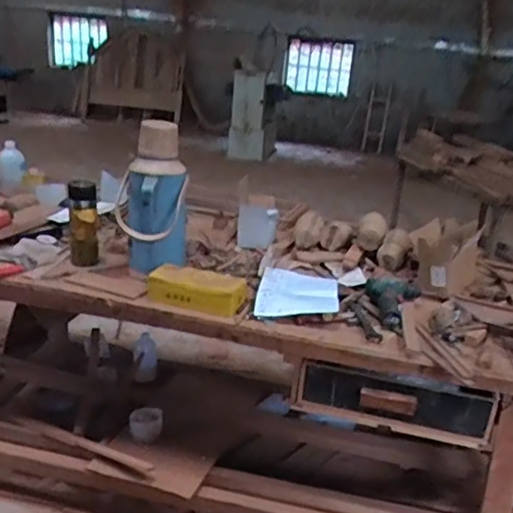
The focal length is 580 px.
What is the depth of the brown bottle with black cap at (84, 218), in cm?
166.2
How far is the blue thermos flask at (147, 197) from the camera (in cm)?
160.2
